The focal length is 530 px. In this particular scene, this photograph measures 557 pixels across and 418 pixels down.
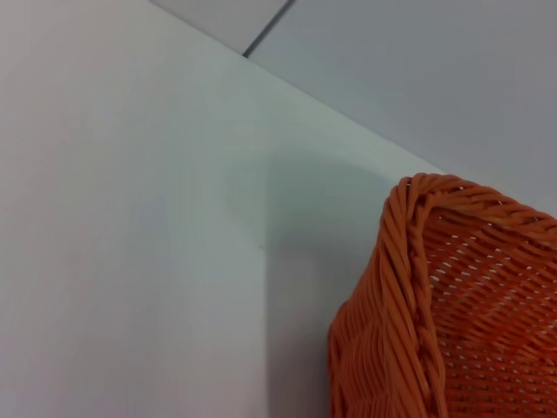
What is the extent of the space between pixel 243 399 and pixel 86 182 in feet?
0.369

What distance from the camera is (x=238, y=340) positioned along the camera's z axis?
0.235m

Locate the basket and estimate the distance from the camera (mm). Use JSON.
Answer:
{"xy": [452, 305], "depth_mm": 312}

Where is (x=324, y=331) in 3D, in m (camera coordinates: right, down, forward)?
(0.026, 0.061, 0.271)

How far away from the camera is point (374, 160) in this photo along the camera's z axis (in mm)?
385

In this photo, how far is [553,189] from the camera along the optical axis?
18.71 inches

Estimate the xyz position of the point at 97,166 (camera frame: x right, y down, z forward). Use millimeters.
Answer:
(-76, -19, 233)

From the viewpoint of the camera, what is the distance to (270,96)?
1.119ft

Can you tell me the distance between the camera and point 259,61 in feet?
1.142

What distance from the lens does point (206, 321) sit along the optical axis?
9.03 inches

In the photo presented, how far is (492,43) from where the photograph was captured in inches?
13.23

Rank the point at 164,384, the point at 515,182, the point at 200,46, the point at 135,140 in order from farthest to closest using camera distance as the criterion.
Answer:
the point at 515,182
the point at 200,46
the point at 135,140
the point at 164,384

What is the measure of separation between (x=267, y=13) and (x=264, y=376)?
207 mm

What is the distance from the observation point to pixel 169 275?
0.751 ft

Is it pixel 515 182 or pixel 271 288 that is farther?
pixel 515 182

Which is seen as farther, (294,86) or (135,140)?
(294,86)

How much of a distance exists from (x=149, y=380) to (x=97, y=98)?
13.2cm

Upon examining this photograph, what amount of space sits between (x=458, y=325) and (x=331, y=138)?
0.475 feet
